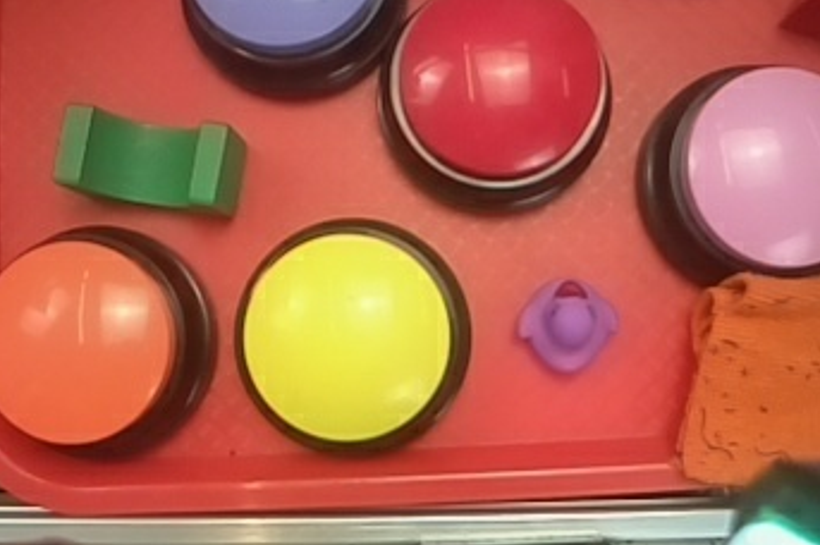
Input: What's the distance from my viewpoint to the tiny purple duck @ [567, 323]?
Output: 11.0 inches
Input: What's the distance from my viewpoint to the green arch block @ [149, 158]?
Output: 11.2 inches
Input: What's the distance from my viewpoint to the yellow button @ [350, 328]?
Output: 10.5 inches
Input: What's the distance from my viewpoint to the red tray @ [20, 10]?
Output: 11.9 inches
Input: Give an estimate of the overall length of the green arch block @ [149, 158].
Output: 2.5 inches
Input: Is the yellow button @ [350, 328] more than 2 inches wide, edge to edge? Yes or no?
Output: yes
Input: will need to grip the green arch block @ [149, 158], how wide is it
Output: 1.1 inches
